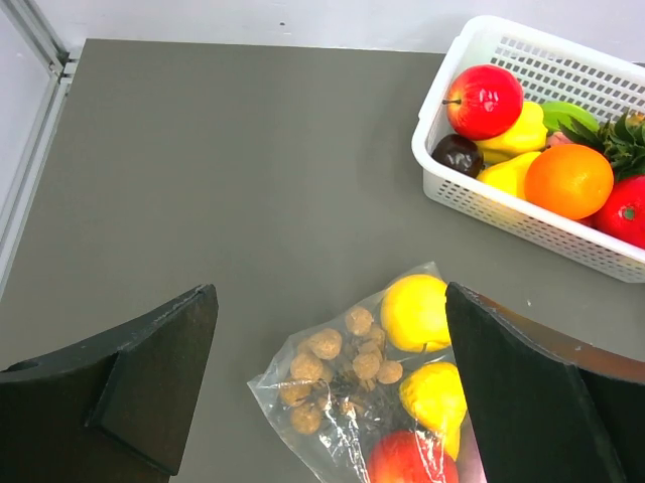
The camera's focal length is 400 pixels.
> Was the camera aimed too far left to have the red apple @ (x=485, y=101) centred?
A: no
B: yes
B: yes
> Would panning the wrist camera slightly right bring the red apple nearer the image centre?
A: yes
B: no
A: yes
> If a horizontal line sweeps down the photo from its top edge, which would it touch first, the red apple or the lemon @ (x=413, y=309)?
A: the lemon
B: the red apple
B: the red apple
